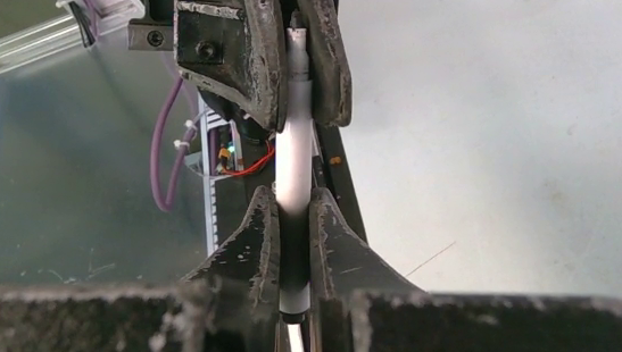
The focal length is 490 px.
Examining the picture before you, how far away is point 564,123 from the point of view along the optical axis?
45.2 cm

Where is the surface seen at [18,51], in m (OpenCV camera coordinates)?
(-0.460, -0.196, 0.741)

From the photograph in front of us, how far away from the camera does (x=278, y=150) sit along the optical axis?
4.95 inches

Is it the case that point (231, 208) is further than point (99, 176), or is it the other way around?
point (99, 176)

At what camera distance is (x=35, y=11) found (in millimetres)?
796

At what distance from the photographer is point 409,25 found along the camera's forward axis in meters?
0.56

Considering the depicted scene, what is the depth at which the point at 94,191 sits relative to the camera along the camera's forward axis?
56.7cm

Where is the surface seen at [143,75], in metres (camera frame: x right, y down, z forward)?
(-0.222, -0.134, 0.636)

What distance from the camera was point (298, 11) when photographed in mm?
121

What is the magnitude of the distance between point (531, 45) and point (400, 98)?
0.14 meters

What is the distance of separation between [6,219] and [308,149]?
59.1 centimetres

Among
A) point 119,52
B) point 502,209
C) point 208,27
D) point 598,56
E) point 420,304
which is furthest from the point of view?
point 119,52

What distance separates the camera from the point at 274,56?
0.12 metres

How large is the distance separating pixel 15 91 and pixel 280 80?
2.395 ft

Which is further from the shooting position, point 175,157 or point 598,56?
point 175,157

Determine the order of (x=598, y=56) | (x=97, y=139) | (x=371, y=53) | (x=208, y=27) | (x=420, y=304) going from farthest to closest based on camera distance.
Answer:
1. (x=97, y=139)
2. (x=371, y=53)
3. (x=598, y=56)
4. (x=208, y=27)
5. (x=420, y=304)

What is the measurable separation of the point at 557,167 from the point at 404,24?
235 mm

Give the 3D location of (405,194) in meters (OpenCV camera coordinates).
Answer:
(0.088, 0.017, 0.464)

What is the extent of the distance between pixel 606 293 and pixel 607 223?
5.8 centimetres

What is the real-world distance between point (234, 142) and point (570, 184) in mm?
330

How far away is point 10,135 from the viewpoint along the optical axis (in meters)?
0.65

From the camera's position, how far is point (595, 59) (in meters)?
0.47

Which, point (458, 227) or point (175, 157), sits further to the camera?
point (175, 157)
